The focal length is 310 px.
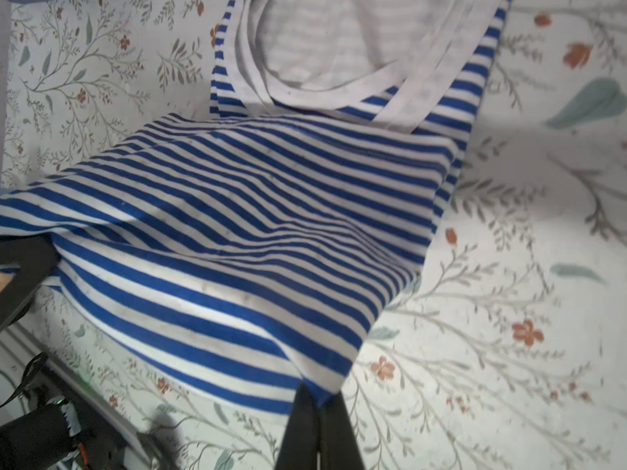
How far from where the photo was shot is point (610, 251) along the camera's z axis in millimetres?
154

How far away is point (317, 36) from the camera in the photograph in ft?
0.704

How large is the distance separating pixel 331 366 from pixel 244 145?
0.500 feet

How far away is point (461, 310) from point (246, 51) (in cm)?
22.5

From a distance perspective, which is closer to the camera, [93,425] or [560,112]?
[560,112]

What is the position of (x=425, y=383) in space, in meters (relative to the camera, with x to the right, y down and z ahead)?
(0.072, 0.088, 0.201)

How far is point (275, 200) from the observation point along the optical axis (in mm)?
189

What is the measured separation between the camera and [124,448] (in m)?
0.356

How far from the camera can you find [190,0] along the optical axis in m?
0.276

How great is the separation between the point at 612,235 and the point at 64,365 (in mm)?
562

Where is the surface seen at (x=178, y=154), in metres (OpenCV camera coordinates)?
(-0.088, -0.049, 0.203)

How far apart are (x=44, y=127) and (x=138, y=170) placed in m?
0.341

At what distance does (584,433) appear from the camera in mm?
165

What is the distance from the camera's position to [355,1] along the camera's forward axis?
0.199 m

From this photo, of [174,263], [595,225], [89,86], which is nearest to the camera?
[174,263]

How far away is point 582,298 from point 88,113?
0.473 metres

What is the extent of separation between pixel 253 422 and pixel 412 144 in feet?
0.799

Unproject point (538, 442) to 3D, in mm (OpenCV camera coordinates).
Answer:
(126, 108, 175)

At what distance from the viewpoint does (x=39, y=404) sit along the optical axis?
1.370 ft

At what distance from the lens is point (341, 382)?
95mm

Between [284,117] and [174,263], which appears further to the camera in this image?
[284,117]

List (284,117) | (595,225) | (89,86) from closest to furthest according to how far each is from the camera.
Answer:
(595,225), (284,117), (89,86)

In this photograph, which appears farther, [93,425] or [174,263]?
[93,425]
